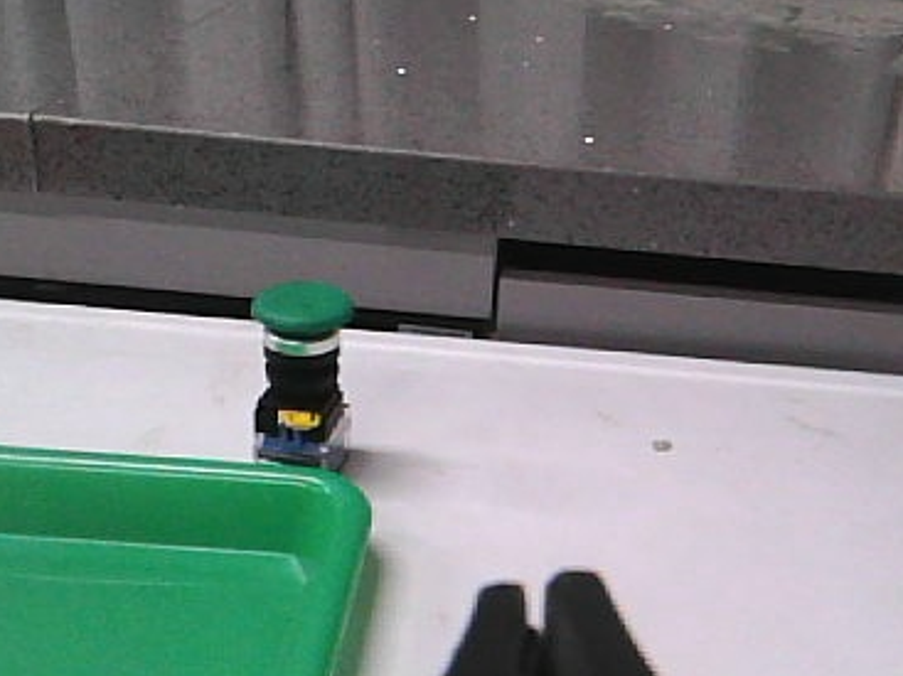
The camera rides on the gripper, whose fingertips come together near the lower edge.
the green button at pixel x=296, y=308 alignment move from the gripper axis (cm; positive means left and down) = (+9.3, +8.1)
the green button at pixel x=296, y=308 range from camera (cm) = 46.7
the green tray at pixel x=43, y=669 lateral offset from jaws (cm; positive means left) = +15.8
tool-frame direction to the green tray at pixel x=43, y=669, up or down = down
